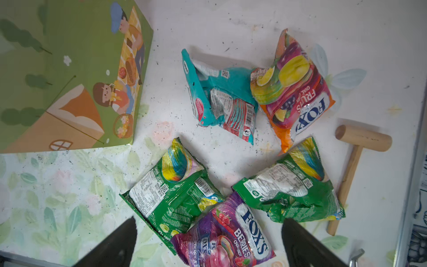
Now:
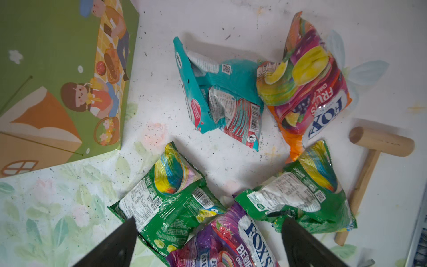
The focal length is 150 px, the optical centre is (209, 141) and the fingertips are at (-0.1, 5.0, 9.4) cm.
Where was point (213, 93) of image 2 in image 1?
[214, 93]
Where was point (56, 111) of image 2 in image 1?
[88, 104]
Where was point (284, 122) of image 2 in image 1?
[274, 118]
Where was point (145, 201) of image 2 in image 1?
[153, 188]
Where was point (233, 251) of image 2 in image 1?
[231, 235]
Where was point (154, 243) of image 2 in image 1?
[159, 228]
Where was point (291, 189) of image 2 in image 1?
[282, 177]
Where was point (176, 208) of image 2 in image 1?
[180, 195]
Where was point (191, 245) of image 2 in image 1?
[193, 231]
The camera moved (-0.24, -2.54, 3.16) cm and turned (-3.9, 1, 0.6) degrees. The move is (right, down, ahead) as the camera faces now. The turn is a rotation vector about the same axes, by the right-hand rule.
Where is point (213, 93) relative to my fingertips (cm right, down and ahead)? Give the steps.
Same point in image 1: (214, 93)
Lens distortion: small, but non-square pixels can throw off triangulation
Estimated depth ≈ 17.7 cm
Right of the camera ≈ 0.5 cm
Down from the camera ≈ -5.3 cm
Offset = (right, down, depth) - fingertips = (0.5, -5.3, 17.7) - (-0.1, 5.0, 9.4) = (0.6, -10.3, 8.3) cm
Between the fingers? no
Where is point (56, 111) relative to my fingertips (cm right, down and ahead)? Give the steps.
Same point in image 1: (88, 104)
Lens distortion: small
Without the rotation = (88, 104) rotated by (3.9, -1, -0.6) degrees = (81, 94)
Parallax in x = 81 - 56 = 25 px
Pixels from centre = 81 - 209 = -128 px
Depth = (focal length · move right - pixels from centre · move ahead) / parallax = (150 · (-0.24) - (-128) · 3.16) / 25 = (-36 - (-404.48)) / 25 = 368.48 / 25 = 14.7 cm
Right of the camera = (x - centre x) · depth / focal length = (56 - 209) · 14.7 / 150 = -15.0 cm
Down from the camera = (y - centre y) · depth / focal length = (111 - 141) · 14.7 / 150 = -2.9 cm
Offset = (right, down, depth) - fingertips = (-15.0, -2.9, 14.7) - (-0.1, 5.0, 9.4) = (-14.9, -7.9, 5.3) cm
Between the fingers? no
